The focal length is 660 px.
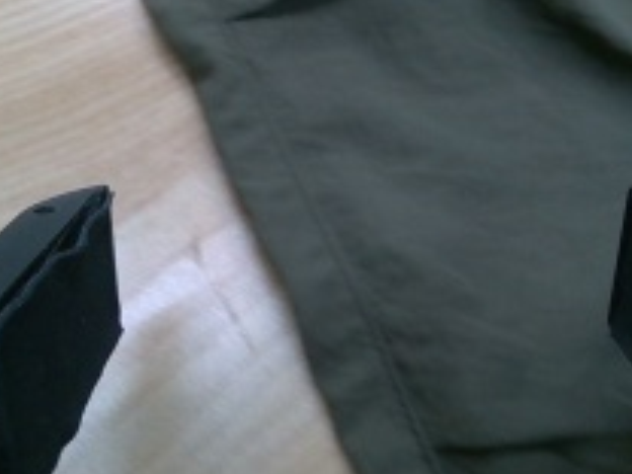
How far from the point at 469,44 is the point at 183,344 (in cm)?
9.1

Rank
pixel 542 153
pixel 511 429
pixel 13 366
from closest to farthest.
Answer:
pixel 13 366, pixel 511 429, pixel 542 153

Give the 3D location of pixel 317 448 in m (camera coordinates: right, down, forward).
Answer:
(0.000, 0.037, 0.120)

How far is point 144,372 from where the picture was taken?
12.2 centimetres

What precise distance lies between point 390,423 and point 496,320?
0.03 metres

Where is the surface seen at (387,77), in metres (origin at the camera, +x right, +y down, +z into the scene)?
(0.016, -0.035, 0.145)

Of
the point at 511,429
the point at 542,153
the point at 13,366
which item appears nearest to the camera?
the point at 13,366

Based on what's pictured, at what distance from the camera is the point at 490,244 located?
0.13 metres

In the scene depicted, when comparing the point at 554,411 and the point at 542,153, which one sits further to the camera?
the point at 542,153

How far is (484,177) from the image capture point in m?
0.14

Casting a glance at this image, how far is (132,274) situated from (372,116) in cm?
5.9

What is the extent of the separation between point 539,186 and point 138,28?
0.10m

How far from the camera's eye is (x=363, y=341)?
12.5 centimetres

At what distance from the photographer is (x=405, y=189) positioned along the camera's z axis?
0.14m

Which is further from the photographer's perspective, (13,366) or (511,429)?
(511,429)

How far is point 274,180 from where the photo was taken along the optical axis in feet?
0.44

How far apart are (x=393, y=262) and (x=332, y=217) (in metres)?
0.01

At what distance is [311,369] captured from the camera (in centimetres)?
12.4

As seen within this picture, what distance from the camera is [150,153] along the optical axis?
13.8 cm

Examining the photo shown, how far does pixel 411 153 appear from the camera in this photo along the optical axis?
0.14m

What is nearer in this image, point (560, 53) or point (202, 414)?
point (202, 414)

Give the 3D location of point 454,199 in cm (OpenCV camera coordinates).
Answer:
(2.8, -0.8, 13.6)

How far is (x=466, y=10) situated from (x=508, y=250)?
0.189 ft
